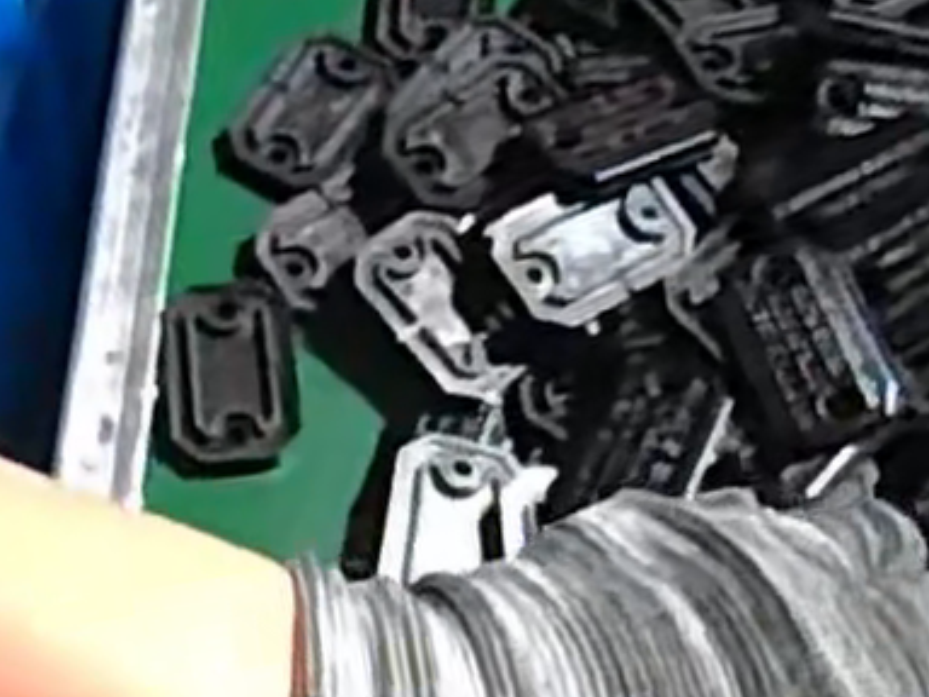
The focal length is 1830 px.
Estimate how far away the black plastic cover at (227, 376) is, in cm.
38.4
